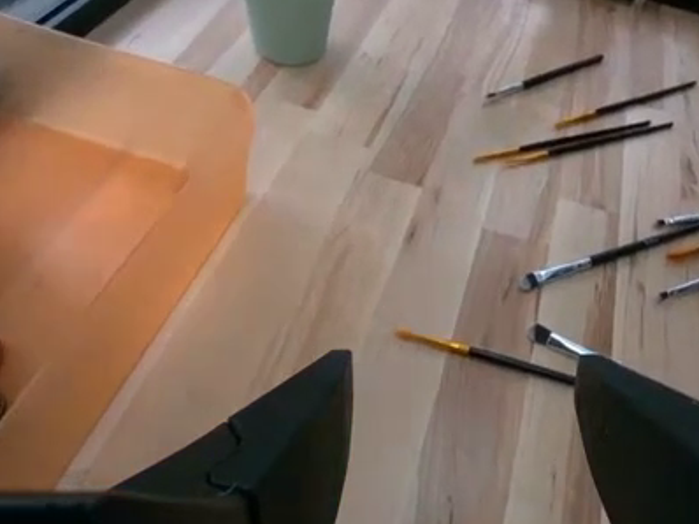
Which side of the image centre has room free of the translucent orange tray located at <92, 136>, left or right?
Right.
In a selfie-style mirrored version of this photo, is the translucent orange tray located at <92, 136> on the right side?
Yes.
